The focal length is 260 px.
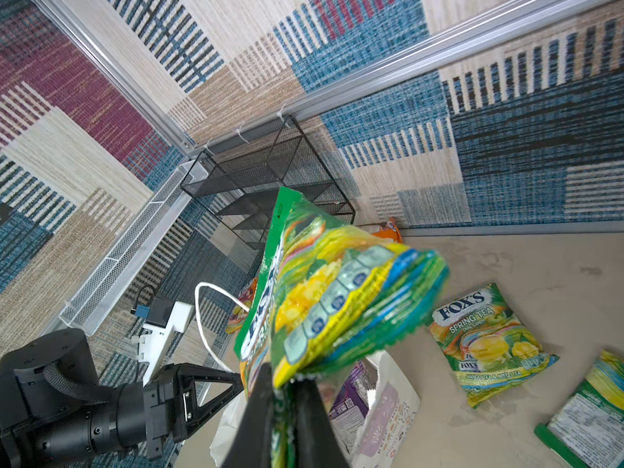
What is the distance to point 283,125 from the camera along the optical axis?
522 millimetres

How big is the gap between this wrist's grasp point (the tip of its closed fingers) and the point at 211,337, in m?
0.824

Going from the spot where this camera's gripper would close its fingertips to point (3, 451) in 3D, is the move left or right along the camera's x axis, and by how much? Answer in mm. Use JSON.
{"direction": "left", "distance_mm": 276}

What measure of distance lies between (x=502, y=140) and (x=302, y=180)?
41.1cm

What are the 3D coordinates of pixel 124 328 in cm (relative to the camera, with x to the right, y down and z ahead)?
(-47.5, 22.6, 62.0)

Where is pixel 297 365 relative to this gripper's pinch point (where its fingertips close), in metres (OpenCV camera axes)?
(0.007, -0.015, -0.019)

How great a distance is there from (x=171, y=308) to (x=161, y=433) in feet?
0.382

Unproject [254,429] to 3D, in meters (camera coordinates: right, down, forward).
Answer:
(-0.015, 0.045, 0.064)

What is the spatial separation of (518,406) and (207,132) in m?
0.801

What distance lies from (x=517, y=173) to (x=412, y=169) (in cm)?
17.0

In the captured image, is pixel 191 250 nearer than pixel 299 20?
No

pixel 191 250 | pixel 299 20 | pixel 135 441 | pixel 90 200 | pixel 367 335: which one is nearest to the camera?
pixel 367 335

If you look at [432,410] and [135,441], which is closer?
[135,441]

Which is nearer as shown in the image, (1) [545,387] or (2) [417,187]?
(1) [545,387]

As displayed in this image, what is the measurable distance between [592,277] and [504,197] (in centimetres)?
17.3

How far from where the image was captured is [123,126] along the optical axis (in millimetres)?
623

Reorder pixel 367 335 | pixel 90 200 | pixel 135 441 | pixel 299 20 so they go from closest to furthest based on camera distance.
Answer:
pixel 367 335 < pixel 135 441 < pixel 299 20 < pixel 90 200

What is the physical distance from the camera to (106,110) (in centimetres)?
59.1

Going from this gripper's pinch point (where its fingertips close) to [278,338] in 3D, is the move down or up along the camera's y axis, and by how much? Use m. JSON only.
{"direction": "up", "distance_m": 0.018}

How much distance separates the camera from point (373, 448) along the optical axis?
0.350 metres

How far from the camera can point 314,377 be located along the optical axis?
7.9cm

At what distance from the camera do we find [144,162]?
66.2 centimetres

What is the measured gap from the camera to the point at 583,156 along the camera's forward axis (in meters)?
0.456

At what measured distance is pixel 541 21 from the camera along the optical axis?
30.3 centimetres

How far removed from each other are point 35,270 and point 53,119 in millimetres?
305

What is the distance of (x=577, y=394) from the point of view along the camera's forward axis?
38.5 centimetres

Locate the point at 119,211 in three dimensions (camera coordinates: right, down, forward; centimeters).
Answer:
(-48.5, -5.2, 61.3)
